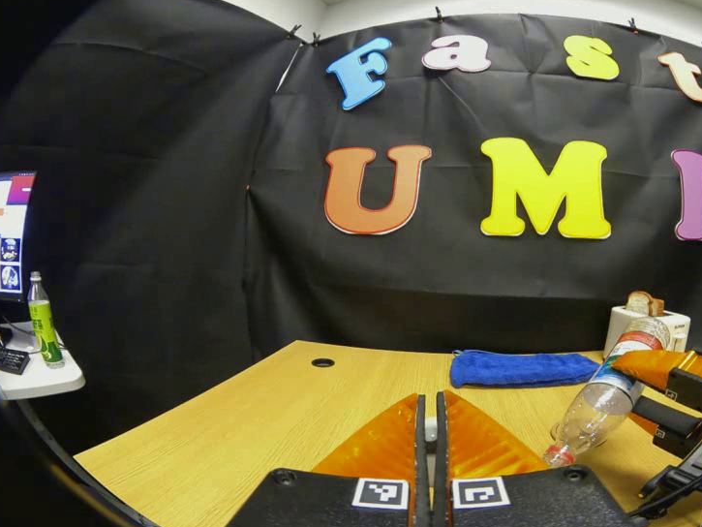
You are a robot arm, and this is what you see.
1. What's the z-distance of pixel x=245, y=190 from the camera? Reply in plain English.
Its depth is about 90.3 cm.
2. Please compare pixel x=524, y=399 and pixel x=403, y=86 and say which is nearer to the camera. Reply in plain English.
Pixel x=524, y=399 is nearer.
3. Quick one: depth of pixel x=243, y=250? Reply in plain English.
89.8 cm or so.
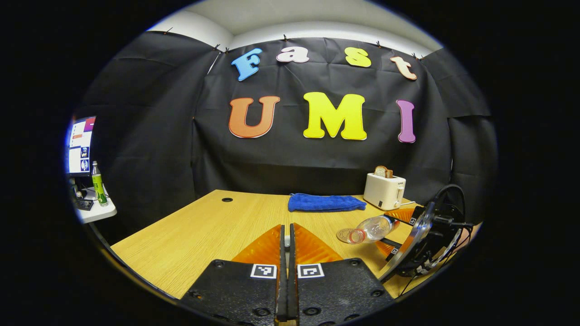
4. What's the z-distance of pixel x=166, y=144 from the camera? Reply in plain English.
Its depth is about 56.4 cm.
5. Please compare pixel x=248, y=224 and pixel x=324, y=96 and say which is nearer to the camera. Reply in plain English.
Pixel x=248, y=224 is nearer.
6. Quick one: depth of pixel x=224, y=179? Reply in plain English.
76.3 cm or so.
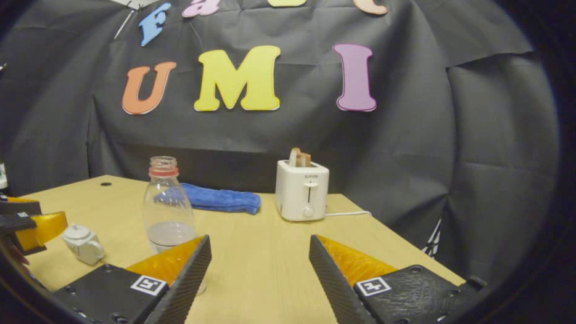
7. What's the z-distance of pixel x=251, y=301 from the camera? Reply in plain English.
Its depth is about 23.2 cm.
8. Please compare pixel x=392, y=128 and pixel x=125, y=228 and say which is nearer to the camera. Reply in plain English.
Pixel x=125, y=228 is nearer.
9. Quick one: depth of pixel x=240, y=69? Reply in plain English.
75.3 cm or so.
